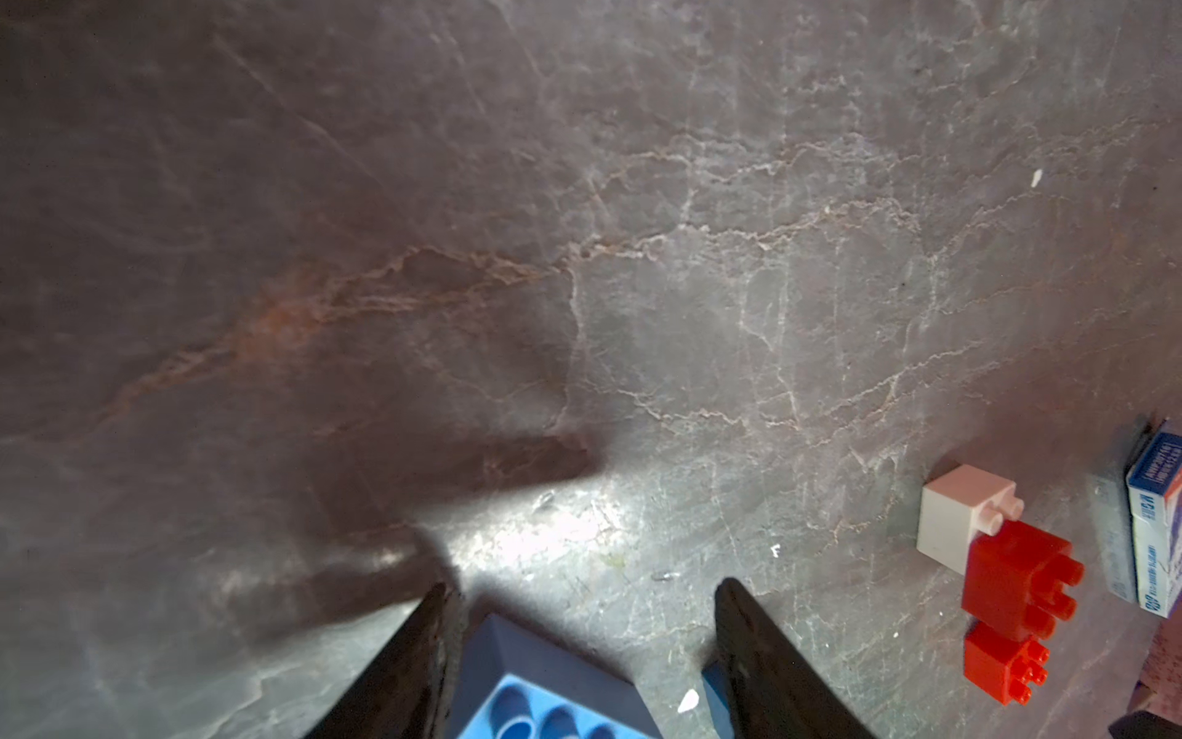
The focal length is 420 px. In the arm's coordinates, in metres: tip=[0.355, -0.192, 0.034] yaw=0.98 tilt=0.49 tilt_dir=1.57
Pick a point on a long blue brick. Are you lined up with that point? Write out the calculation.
Long blue brick: at (544, 691)
Spot straight below the gripper: (555, 549)
Offset right in the picture ≈ -0.010 m
Offset up in the picture ≈ -0.023 m
Picture right, in the arm's axes = (cos(yaw), sin(yaw)) = (cos(0.98), sin(0.98)) = (0.557, 0.830)
Picture up, in the arm's axes = (-sin(yaw), cos(yaw)) = (-0.830, 0.557)
Move = offset right × picture right + offset up × picture up = -0.010 × (0.557, 0.830) + (-0.023) × (-0.830, 0.557) = (0.014, -0.021) m
Target = tip + move = (0.355, -0.192) + (0.014, -0.021) = (0.369, -0.213) m
Length of the move = √(0.014² + (-0.021)²) = 0.025 m
Lined up (within 0.02 m)? 0.025 ≥ 0.02, so no
